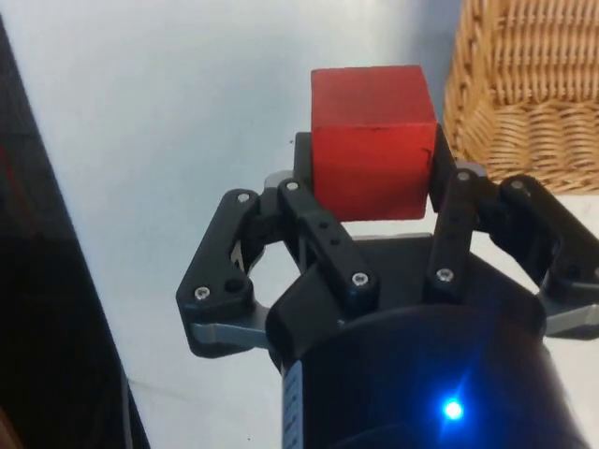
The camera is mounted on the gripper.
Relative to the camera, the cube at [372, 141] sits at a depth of 18.9 centimetres.
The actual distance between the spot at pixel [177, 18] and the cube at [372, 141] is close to 22.2 centimetres.
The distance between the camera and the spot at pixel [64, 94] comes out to 39.6 centimetres.
